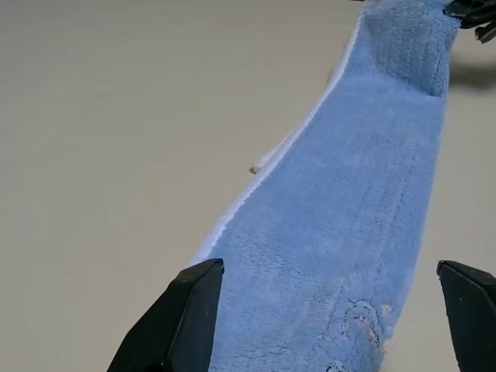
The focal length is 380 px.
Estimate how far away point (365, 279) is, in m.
0.198
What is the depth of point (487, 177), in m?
0.283
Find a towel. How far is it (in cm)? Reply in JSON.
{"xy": [317, 242], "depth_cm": 21.3}
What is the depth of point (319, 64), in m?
0.408
